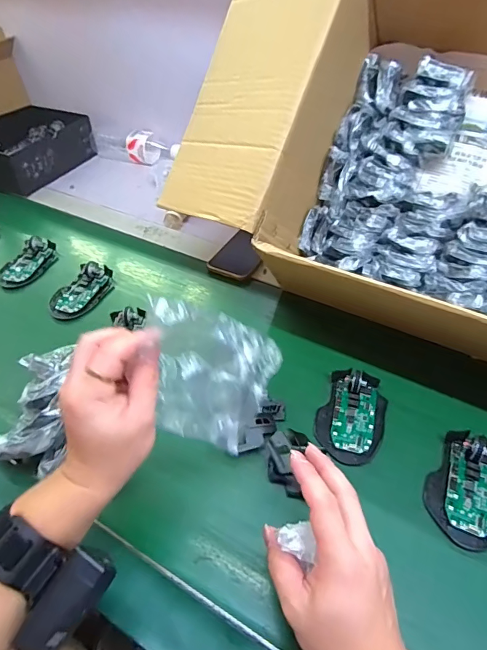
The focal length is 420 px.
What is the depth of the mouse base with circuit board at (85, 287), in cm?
64.9
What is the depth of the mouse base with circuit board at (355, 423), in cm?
47.8
